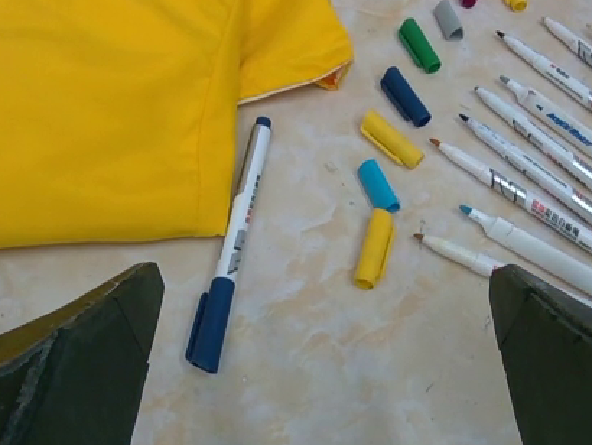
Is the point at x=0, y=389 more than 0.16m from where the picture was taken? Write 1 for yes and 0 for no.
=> 0
